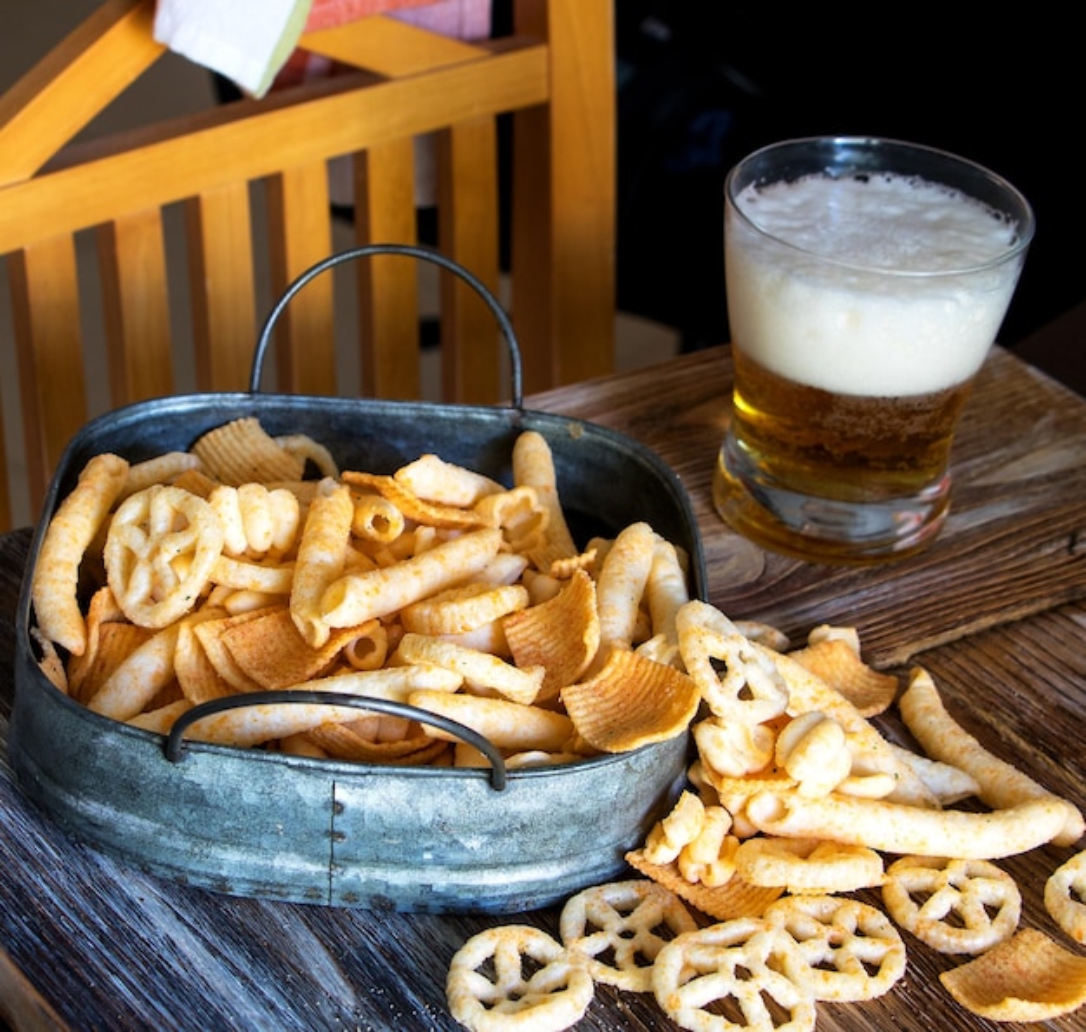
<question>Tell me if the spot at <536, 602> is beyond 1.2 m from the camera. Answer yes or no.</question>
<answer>No.</answer>
